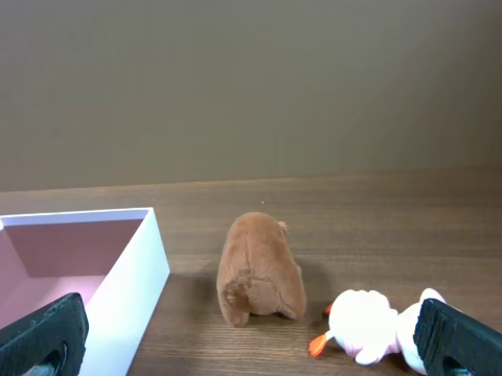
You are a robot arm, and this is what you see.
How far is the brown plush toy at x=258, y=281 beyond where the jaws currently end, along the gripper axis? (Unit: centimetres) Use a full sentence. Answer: Moving straight along its axis, the tool tip reaches the level of the brown plush toy at x=258, y=281 after 17 centimetres.
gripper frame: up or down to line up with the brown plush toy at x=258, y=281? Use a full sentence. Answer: In the gripper frame, pointing straight at the brown plush toy at x=258, y=281 requires the gripper to move down.
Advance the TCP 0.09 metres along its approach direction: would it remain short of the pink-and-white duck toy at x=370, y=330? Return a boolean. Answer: true
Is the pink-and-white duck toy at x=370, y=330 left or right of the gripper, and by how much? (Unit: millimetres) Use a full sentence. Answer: The left/right displacement of the pink-and-white duck toy at x=370, y=330 relative to the tool tip is 88 millimetres to the right.
